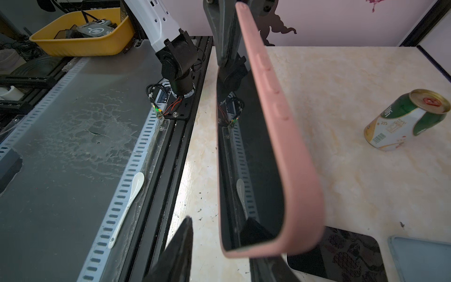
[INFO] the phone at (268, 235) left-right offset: 1.6 centimetres to the right
